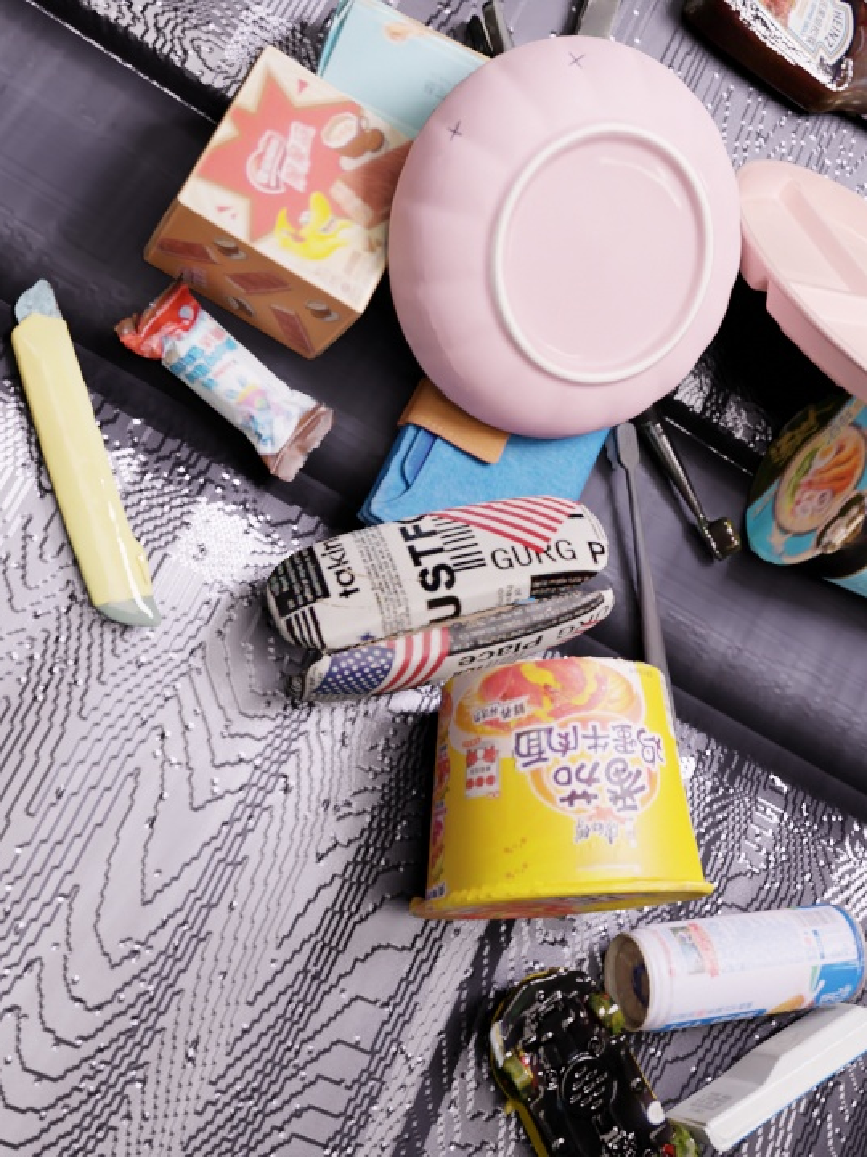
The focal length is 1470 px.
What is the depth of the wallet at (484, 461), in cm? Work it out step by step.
Edge pixels: (387, 453), (601, 452)
Actual size across the line of sight ≈ 11.0 cm
Apparent size = √((601 - 387)² + (453 - 452)²) = 214 px
Distance from the camera = focal length · actual size / apparent size = 1470 · 11.0 / 214 = 75.6 cm
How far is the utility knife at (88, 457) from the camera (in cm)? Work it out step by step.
Edge pixels: (24, 290), (138, 626)
Actual size across the line of sight ≈ 16.0 cm
Apparent size = √((138 - 24)² + (626 - 290)²) = 355 px
Distance from the camera = focal length · actual size / apparent size = 1470 · 16.0 / 355 = 66.3 cm
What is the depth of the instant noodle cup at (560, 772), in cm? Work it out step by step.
Edge pixels: (424, 885), (712, 885)
Actual size across the line of sight ≈ 13.7 cm
Apparent size = 712 - 424 = 288 px
Distance from the camera = focal length · actual size / apparent size = 1470 · 13.7 / 288 = 69.9 cm
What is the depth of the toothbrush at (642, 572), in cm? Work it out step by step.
Edge pixels: (627, 422), (669, 722)
Actual size across the line of sight ≈ 16.5 cm
Apparent size = √((669 - 627)² + (722 - 422)²) = 303 px
Distance from the camera = focal length · actual size / apparent size = 1470 · 16.5 / 303 = 80.0 cm
